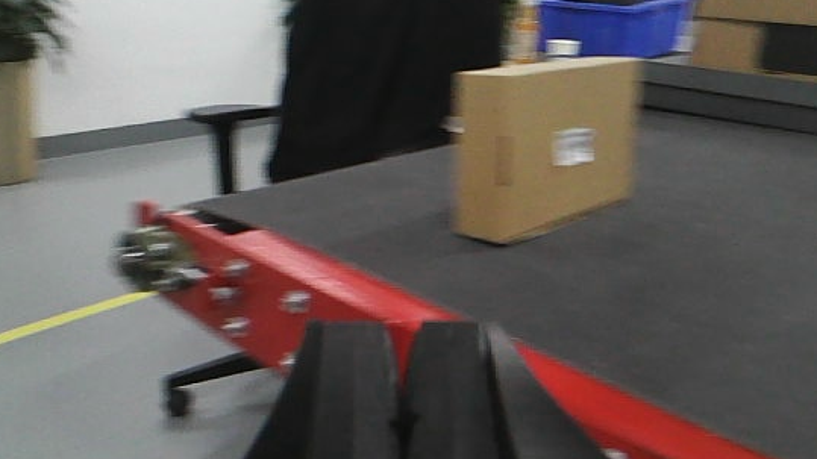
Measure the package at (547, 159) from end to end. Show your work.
Actual size ≈ 15.8 cm
Endpoints: (546, 63), (548, 231)
Size in pixels = √((548 − 546)² + (231 − 63)²) = 168 px
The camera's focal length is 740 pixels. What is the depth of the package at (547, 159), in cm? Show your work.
Distance = focal length × actual size / size in pixels = 740 × 15.8 / 168 = 69.6 cm
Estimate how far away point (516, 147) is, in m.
0.646
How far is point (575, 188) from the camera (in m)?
0.717
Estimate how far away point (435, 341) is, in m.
0.108
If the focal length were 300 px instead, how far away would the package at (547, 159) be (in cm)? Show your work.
Distance = focal length × actual size / size in pixels = 300 × 15.8 / 168 = 28.2 cm
